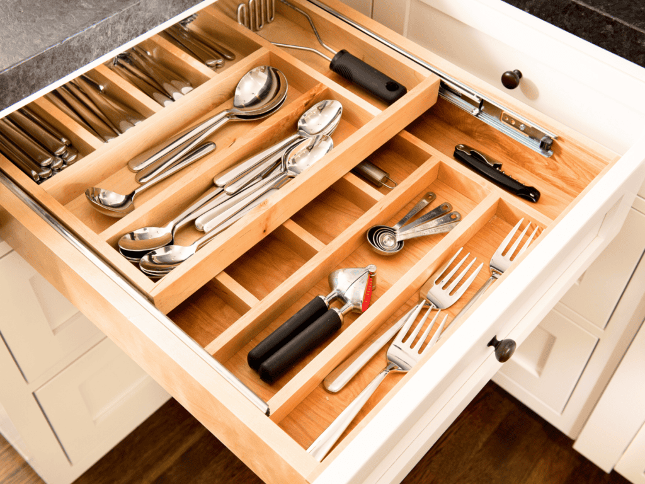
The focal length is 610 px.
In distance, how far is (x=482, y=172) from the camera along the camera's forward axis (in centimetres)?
97

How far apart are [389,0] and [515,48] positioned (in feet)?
0.91

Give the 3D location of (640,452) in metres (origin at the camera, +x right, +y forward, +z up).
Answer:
(0.70, 1.34, -0.46)

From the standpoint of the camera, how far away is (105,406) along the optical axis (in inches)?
54.4

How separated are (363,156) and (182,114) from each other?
289 mm

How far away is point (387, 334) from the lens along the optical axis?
805mm

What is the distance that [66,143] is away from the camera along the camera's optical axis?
934 millimetres

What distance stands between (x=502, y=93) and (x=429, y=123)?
16cm

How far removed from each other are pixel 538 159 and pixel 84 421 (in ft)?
3.50

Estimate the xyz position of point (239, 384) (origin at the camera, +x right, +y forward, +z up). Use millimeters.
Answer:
(-88, 647, -151)

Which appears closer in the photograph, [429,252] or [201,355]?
[201,355]

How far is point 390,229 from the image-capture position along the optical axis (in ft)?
2.98

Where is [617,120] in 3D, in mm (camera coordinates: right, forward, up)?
(459, 953, 190)

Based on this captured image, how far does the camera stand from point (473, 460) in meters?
1.49

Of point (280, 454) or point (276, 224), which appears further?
point (276, 224)

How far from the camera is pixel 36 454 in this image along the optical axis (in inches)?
50.1

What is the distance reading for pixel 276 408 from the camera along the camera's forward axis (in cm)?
69

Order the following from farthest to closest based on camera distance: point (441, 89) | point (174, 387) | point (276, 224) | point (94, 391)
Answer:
point (94, 391) → point (441, 89) → point (276, 224) → point (174, 387)

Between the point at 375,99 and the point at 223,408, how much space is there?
2.02ft

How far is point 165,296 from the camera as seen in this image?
29.1 inches

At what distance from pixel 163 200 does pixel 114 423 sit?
31.9 inches

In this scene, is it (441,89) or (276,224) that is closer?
(276,224)

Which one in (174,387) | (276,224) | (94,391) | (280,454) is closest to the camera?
(280,454)
